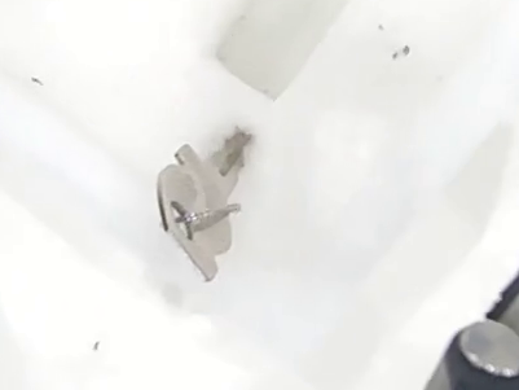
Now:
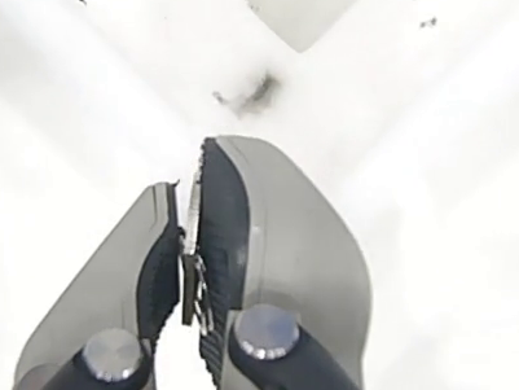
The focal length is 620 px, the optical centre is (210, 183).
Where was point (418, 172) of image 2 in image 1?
[414, 219]
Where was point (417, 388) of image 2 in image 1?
out of view
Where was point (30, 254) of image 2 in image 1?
[26, 306]
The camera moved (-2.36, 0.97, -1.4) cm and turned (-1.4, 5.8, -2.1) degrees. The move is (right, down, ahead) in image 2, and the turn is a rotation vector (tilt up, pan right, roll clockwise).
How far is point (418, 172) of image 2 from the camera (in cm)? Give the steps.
Match in image 1: (414, 219)
Lens distortion: small
Without the rotation = (414, 219) rotated by (1.4, -5.8, 2.1) degrees = (345, 209)
Parallax in x = 345 - 418 = -73 px
Pixels from centre = 345 - 210 = 135 px
Depth = (focal length * move right - pixels from centre * move ahead) / parallax = (620 * (-2.36) - 135 * (-1.4)) / (-73) = (-1463.2 - (-189)) / (-73) = -1274.2 / (-73) = 17.5 cm
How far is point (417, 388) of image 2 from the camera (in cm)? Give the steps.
Match in image 1: out of view, so can't triangulate
Estimated depth ~ 22.3 cm
